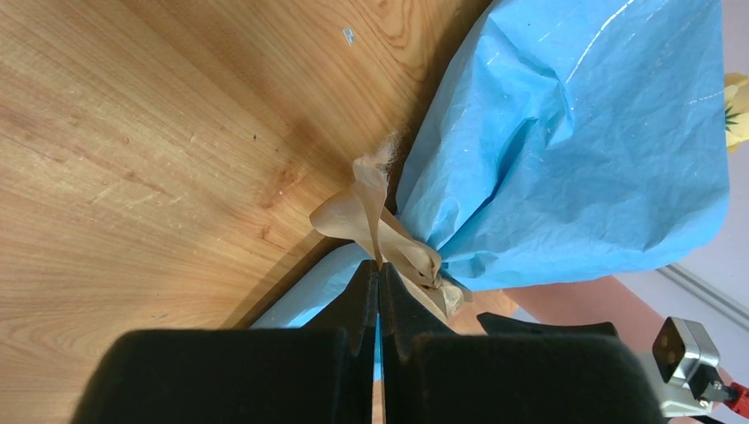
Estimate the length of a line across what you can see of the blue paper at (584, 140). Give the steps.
Actual size ≈ 16.5 cm
Edges: (413, 148), (723, 134)
Size in the image = √((723 − 413)² + (148 − 134)²) = 310 px
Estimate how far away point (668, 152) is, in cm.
21.1
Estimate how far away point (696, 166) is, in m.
0.206
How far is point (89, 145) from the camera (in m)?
0.131
